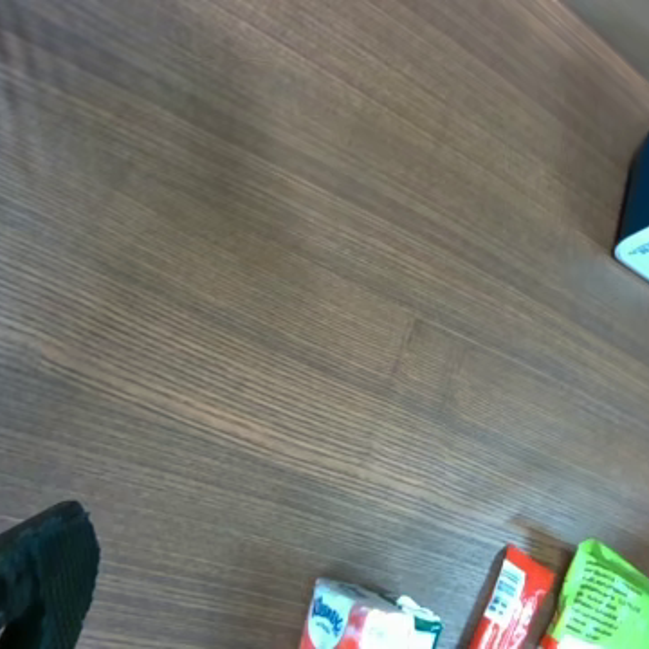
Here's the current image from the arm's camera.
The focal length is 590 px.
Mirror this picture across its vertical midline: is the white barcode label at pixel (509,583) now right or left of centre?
left
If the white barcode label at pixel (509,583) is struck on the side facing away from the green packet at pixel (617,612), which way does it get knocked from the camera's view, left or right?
right
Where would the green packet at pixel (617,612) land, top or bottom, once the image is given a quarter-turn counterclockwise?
top
